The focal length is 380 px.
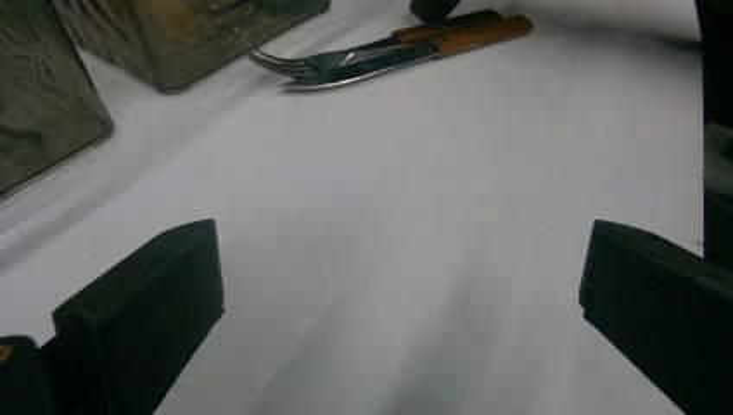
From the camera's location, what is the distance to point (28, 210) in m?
0.15

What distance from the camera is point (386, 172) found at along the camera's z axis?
0.18 metres

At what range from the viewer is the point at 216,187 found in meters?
0.17

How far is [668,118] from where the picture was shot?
24.1cm

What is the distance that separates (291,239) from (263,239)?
0.036 feet

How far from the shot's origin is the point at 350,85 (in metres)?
0.22

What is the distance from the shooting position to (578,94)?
0.806 ft

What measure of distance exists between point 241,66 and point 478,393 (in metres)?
0.21

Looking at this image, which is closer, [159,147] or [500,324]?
[500,324]

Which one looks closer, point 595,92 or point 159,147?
point 159,147

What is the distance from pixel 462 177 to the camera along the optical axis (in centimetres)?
18.6

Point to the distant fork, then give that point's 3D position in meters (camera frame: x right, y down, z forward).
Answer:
(289, 61), at (-0.045, -0.087, 0.224)

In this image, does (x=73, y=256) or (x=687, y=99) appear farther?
(x=687, y=99)

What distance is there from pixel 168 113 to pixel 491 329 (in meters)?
0.18

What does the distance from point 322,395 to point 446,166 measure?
120 millimetres

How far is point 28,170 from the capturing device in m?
0.15

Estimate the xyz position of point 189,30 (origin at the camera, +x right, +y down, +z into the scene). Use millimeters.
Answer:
(-88, -89, 187)

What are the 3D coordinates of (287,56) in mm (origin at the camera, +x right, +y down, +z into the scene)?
(-48, -95, 235)
